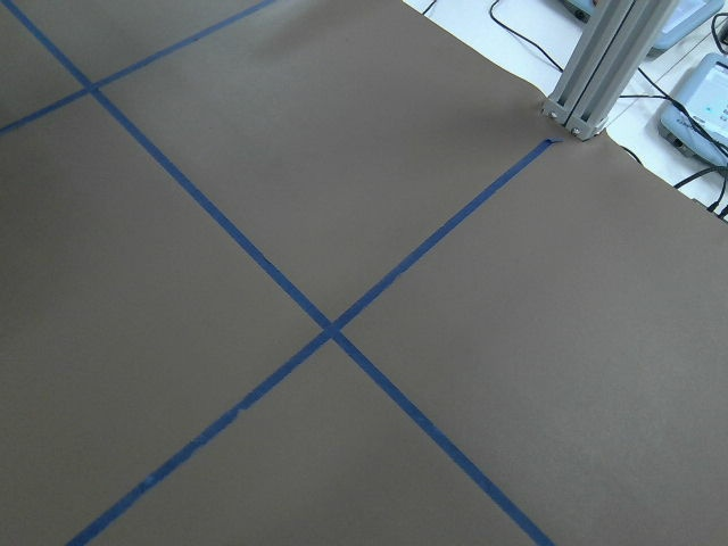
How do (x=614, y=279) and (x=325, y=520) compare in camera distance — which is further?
(x=614, y=279)

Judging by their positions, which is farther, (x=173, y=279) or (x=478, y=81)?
(x=478, y=81)

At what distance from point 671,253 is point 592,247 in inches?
3.33

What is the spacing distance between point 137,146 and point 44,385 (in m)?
0.261

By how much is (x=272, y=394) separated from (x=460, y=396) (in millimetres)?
160

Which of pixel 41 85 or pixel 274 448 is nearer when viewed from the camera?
pixel 274 448

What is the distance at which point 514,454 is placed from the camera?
0.431 meters

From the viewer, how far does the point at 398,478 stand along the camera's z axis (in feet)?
1.362

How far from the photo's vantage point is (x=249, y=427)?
1.395 ft

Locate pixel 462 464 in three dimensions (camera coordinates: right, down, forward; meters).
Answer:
(0.078, 0.156, 0.424)

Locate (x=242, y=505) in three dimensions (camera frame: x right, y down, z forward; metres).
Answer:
(-0.092, 0.177, 0.397)

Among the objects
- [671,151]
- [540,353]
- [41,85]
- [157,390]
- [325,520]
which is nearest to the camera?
[325,520]

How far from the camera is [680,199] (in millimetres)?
580

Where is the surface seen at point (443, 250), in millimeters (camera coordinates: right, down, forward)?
(77, -20, 524)

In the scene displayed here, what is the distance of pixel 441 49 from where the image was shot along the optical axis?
0.673 metres

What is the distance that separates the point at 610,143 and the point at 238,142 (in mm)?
424

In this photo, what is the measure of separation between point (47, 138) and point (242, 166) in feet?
0.685

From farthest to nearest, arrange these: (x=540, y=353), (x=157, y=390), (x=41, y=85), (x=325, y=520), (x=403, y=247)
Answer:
(x=41, y=85), (x=403, y=247), (x=540, y=353), (x=157, y=390), (x=325, y=520)

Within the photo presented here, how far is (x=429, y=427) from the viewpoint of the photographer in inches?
17.20

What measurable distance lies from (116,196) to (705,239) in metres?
0.612

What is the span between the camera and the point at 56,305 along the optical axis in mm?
463

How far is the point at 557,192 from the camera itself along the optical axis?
572mm

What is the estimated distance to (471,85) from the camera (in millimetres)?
644
